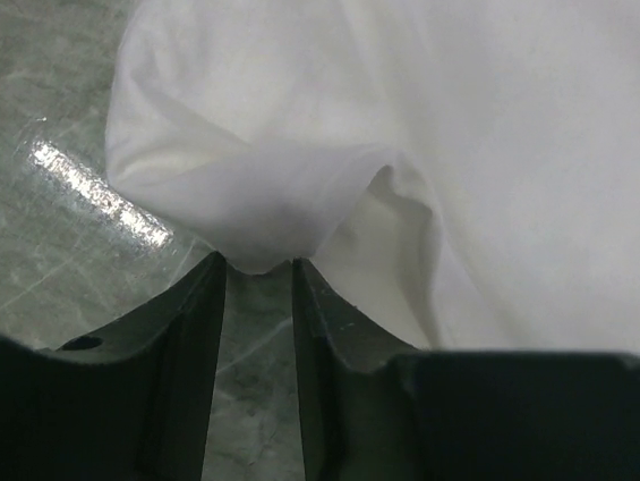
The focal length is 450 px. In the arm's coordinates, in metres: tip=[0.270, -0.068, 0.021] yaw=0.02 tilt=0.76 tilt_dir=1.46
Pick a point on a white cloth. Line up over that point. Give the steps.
White cloth: pixel (402, 111)
Going straight down, the gripper lands at: (258, 264)
Offset right in the image ≈ 0.051 m
Offset up in the image ≈ 0.053 m
Image right, in the arm's axes = (cos(yaw), sin(yaw)) = (cos(0.02), sin(0.02)) = (1.000, 0.020)
Image up, in the arm's axes = (-sin(yaw), cos(yaw)) = (-0.020, 1.000)
Move = offset right × image right + offset up × image up = 0.051 × (1.000, 0.020) + 0.053 × (-0.020, 1.000) = (0.050, 0.054) m
New position = tip + move = (0.270, -0.068) + (0.050, 0.054) = (0.320, -0.014) m
Length of the move = √(0.050² + 0.054²) = 0.074 m
Lined up before the move (within 0.02 m)? 0.074 ≥ 0.02, so no
